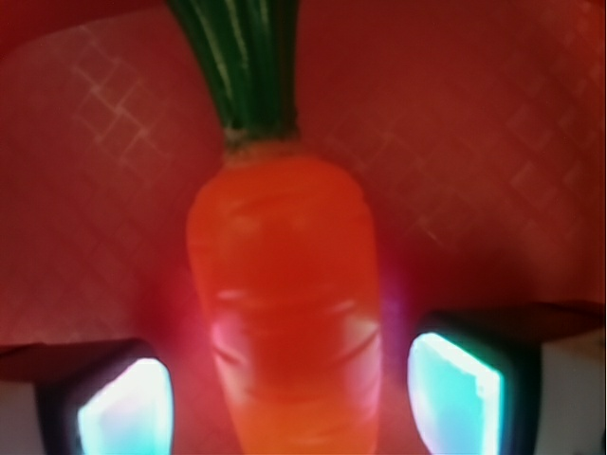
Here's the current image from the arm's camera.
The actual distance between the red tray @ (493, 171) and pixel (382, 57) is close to 4 cm.
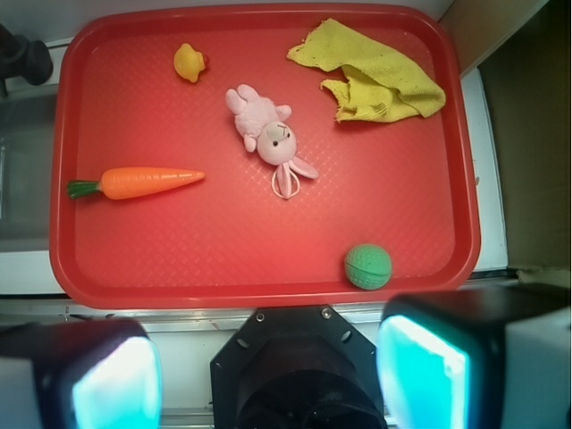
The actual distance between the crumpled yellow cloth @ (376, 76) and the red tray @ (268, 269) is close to 21 cm.
